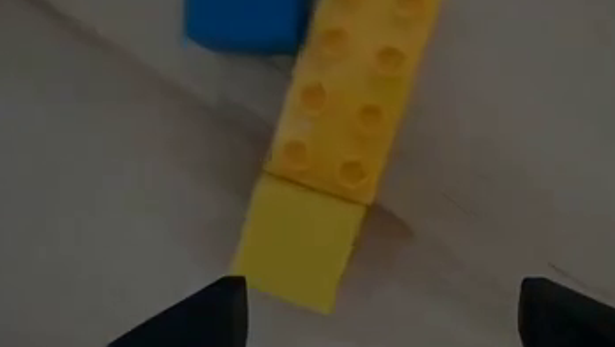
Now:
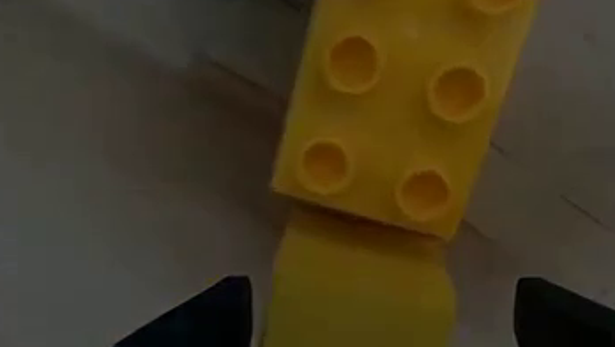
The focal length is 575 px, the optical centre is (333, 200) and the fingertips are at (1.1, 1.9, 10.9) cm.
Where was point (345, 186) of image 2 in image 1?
[308, 167]
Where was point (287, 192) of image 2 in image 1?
[274, 170]
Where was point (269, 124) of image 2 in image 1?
[265, 140]
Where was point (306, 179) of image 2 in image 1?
[285, 161]
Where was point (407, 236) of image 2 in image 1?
[342, 201]
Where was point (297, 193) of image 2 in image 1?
[280, 171]
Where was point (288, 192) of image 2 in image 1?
[275, 170]
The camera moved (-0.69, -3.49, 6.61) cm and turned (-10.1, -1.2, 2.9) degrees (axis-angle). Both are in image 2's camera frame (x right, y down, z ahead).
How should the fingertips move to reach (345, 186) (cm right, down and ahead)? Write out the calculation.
Match in image 1: (308, 167)
Lens distortion: small
Without the rotation = (308, 167) rotated by (10.1, 1.2, -2.9) degrees = (315, 64)
Shift in y = 64 - 186 = -122 px
Pixels from centre = 64 - 200 = -136 px
Depth = (focal length * move down - pixels from centre * move ahead) / shift = (575 * (-3.49) - (-136) * 6.61) / (-122) = (-2006.75 - (-898.96)) / (-122) = -1107.79 / (-122) = 9.1 cm
Right of the camera = (x - centre x) * depth / focal length = (345 - 333) * 9.1 / 575 = 0.2 cm
Down from the camera = (y - centre y) * depth / focal length = (186 - 200) * 9.1 / 575 = -0.2 cm
From the fingertips = (right, down, depth) - fingertips = (0.2, -0.2, 9.1) - (1.1, 1.9, 10.9) = (-0.9, -2.1, -1.8) cm
Between the fingers? no
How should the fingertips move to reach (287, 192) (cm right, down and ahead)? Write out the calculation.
Match in image 1: (274, 170)
Lens distortion: small
Without the rotation = (274, 170) rotated by (10.1, 1.2, -2.9) degrees = (281, 69)
Shift in y = 69 - 192 = -123 px
Pixels from centre = 69 - 200 = -131 px
Depth = (focal length * move down - pixels from centre * move ahead) / shift = (575 * (-3.49) - (-131) * 6.61) / (-123) = (-2006.75 - (-865.91)) / (-123) = -1140.84 / (-123) = 9.3 cm
Right of the camera = (x - centre x) * depth / focal length = (287 - 333) * 9.3 / 575 = -0.7 cm
Down from the camera = (y - centre y) * depth / focal length = (192 - 200) * 9.3 / 575 = -0.1 cm
From the fingertips = (right, down, depth) - fingertips = (-0.7, -0.1, 9.3) - (1.1, 1.9, 10.9) = (-1.8, -2.0, -1.6) cm
Between the fingers? no
